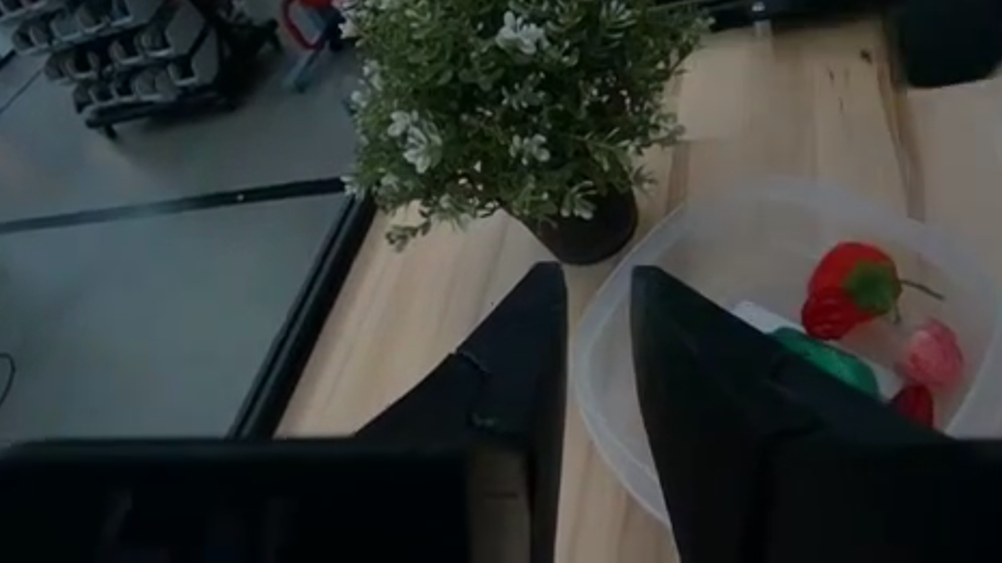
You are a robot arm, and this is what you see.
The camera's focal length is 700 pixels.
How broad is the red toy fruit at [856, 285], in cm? Maybe 4.5 cm.
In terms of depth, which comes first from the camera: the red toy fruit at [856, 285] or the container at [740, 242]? That's the red toy fruit.
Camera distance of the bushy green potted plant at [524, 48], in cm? It's about 30.3 cm away.
